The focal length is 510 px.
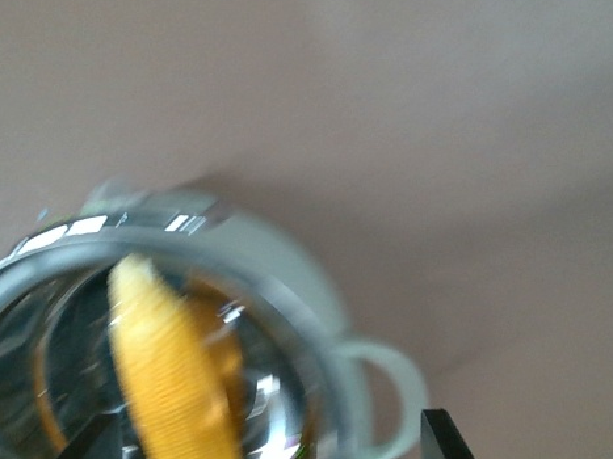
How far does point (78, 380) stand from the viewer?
362 mm

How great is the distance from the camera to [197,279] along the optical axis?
0.858 feet

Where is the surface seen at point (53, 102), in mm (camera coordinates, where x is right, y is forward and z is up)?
(-187, 374, 94)

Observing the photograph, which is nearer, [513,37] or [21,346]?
[21,346]

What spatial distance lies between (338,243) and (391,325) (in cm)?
7.6

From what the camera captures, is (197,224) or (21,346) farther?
(21,346)

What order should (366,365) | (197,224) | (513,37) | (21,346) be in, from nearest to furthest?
1. (197,224)
2. (21,346)
3. (513,37)
4. (366,365)

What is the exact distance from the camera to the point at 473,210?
0.373 m

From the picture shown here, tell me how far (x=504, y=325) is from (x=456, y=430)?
27.5cm

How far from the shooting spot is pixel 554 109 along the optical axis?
1.181 feet

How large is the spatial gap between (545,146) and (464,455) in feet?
0.988

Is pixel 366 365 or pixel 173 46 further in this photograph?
pixel 366 365

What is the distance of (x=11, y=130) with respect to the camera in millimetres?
379

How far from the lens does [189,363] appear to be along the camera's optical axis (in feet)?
0.899

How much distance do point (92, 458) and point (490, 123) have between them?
0.329 meters

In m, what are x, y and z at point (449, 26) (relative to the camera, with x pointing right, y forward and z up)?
(0.100, 0.355, 0.142)

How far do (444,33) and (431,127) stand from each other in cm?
6.6

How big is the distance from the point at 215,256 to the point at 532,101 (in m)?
0.255

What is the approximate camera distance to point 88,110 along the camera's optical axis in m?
0.374

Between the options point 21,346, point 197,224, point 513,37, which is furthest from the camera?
point 513,37

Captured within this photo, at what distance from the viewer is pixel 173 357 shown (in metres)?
0.271

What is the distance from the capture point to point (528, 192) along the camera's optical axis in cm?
36.9

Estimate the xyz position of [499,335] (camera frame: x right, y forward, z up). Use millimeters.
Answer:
(147, 385, -81)
